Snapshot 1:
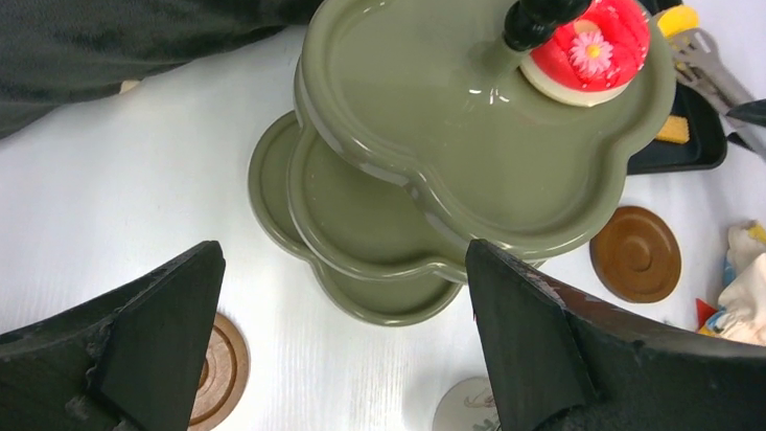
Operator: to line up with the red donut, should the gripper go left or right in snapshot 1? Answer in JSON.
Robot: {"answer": "right"}
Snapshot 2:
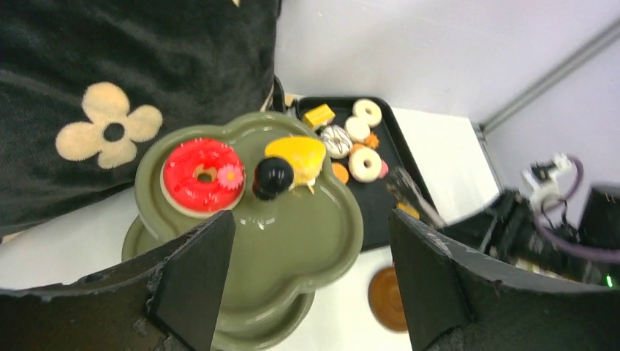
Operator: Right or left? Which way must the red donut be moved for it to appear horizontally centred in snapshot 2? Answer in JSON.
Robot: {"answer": "right"}
